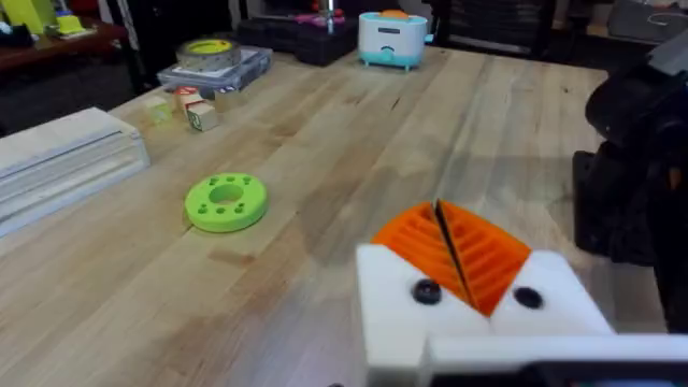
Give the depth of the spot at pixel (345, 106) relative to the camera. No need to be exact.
Approx. 66 centimetres
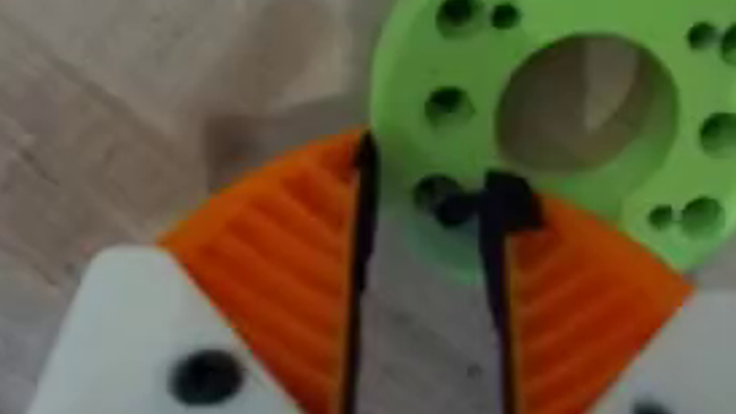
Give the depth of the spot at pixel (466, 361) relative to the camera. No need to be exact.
Approx. 24 centimetres
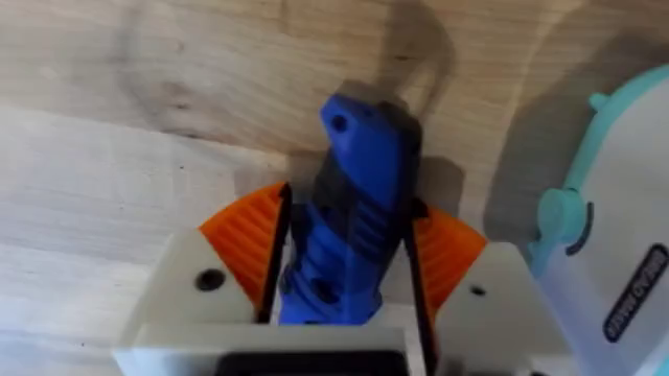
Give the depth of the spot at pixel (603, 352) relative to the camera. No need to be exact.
Approx. 14 centimetres
